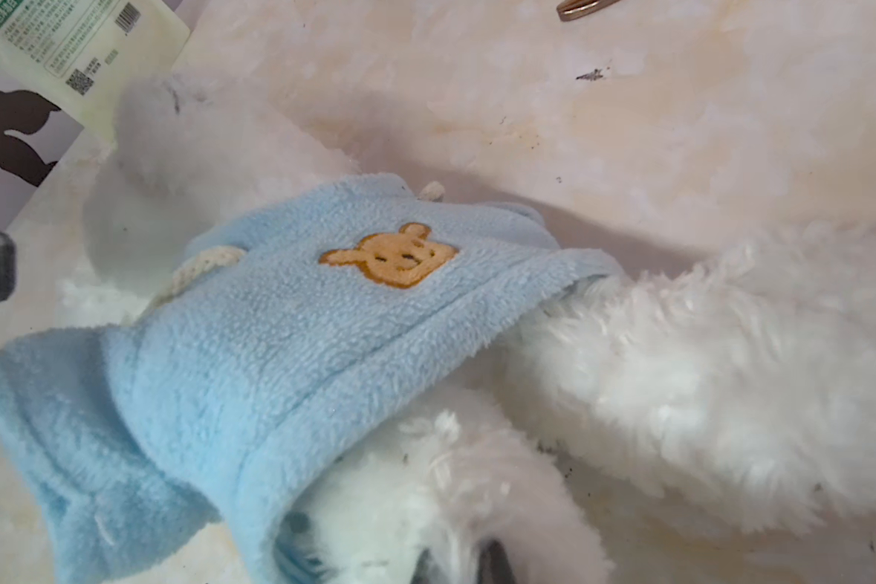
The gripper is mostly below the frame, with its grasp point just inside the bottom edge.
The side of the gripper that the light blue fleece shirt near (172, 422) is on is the left.
